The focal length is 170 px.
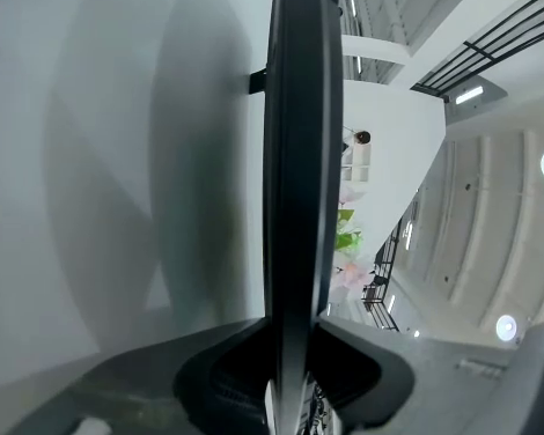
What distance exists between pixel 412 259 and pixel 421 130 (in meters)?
5.46

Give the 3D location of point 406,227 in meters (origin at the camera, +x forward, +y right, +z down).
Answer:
(5.758, 5.310, 0.331)

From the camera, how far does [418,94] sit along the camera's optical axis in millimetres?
2300

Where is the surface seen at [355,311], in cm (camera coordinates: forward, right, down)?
(399.0, 223.6, 253.7)

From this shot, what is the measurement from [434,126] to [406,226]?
4.58 m

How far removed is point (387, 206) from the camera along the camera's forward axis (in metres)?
2.85

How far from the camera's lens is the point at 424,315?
12.432ft

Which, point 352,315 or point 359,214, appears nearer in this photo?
point 359,214

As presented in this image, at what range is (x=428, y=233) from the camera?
4.95 metres

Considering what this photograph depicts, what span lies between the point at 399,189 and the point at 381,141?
3.069ft

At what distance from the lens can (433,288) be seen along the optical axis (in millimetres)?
4244

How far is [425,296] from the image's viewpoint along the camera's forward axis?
4.30m

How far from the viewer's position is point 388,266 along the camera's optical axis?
4326 mm

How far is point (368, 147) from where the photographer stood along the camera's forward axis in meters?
2.68

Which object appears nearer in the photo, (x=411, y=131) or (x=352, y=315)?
(x=411, y=131)

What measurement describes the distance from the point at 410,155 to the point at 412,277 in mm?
5325

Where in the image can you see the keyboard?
[296, 159]
